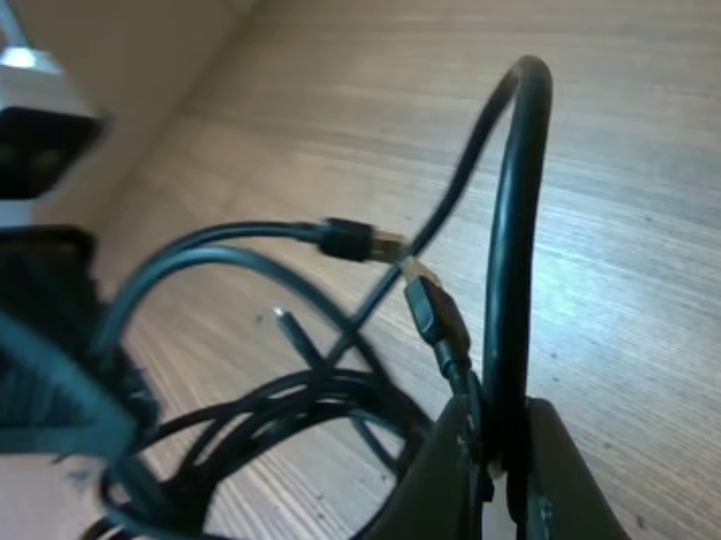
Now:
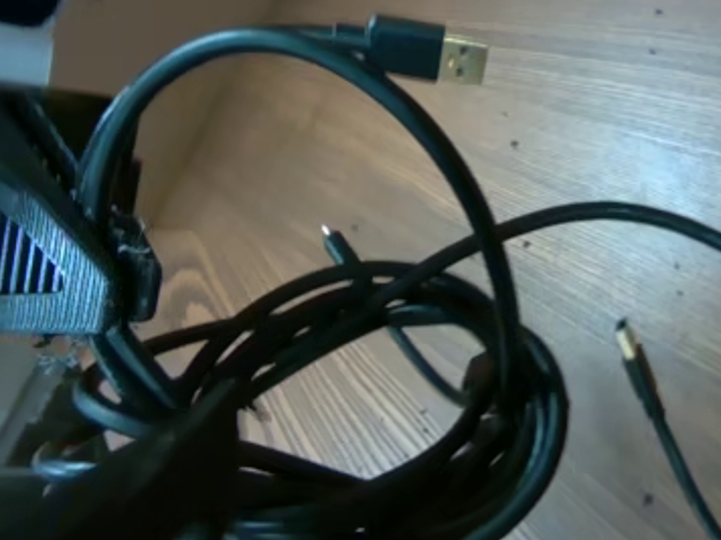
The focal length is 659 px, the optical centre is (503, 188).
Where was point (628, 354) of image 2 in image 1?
hidden
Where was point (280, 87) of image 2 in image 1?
[188, 182]
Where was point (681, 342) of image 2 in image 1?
hidden
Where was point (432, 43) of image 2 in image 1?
moved
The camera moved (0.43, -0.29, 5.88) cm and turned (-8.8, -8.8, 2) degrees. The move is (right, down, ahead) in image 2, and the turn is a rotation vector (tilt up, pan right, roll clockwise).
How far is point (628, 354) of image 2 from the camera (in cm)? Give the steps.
In image 1: hidden, so can't triangulate
Depth ≈ 35.5 cm
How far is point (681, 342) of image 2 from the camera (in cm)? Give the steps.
In image 1: hidden, so can't triangulate
Depth ≈ 34.0 cm
